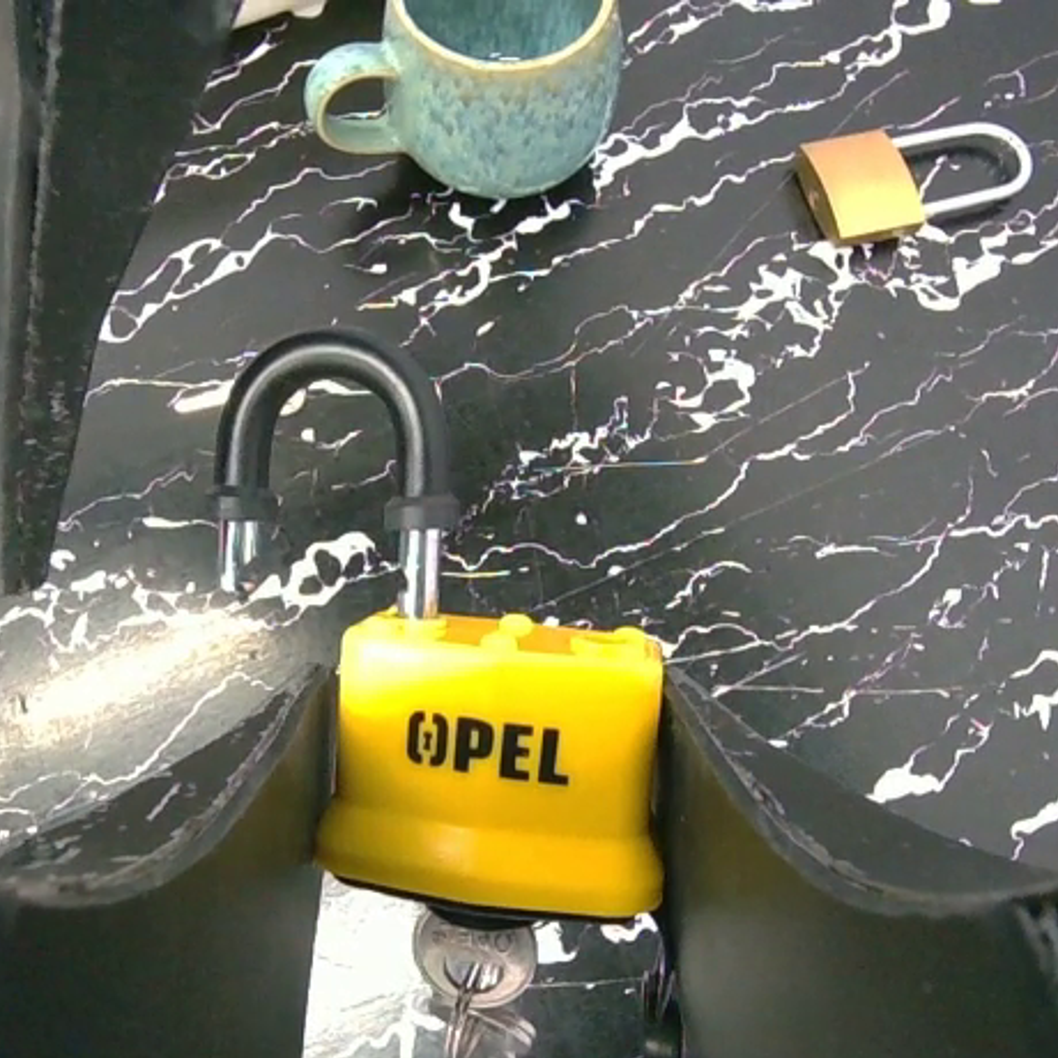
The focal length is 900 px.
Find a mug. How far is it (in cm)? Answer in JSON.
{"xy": [500, 86], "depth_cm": 36.1}
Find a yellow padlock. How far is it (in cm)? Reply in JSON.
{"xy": [493, 769], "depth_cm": 11.7}
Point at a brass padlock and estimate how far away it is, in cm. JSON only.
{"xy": [861, 194], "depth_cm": 42.5}
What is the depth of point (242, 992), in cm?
9.2
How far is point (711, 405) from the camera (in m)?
0.409
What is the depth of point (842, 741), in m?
0.366
